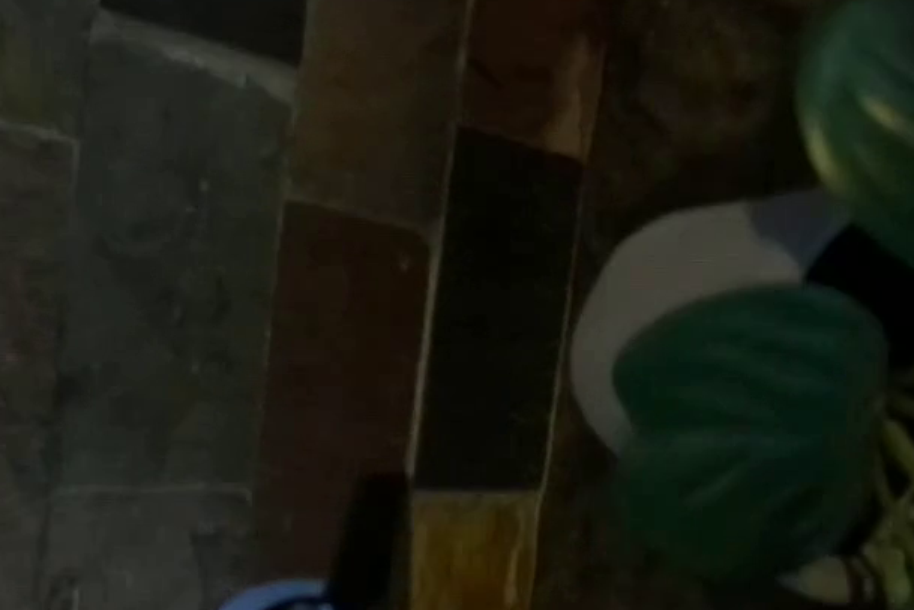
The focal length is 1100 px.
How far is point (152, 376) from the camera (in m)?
0.24
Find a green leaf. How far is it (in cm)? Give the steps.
Position in the image: (749, 377)
Endpoints: (748, 290), (756, 577)
Apparent size = √((756 - 748)² + (577 - 290)²) = 287 px
True size ≈ 4.7 cm
Distance = focal length · true size / apparent size = 1100 · 4.7 / 287 = 18.0 cm
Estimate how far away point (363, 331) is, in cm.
27.6
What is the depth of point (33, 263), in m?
0.22
